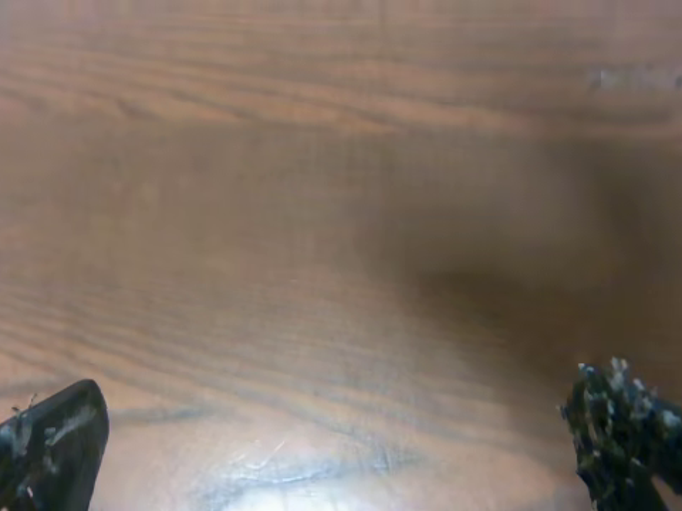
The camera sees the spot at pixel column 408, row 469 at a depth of 0.225 m.
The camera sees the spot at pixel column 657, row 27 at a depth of 0.277 m.
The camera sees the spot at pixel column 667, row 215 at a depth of 0.243 m.
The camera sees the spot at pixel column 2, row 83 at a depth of 0.351 m.
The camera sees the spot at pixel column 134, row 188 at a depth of 0.300 m.
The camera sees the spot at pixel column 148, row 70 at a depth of 0.330 m.
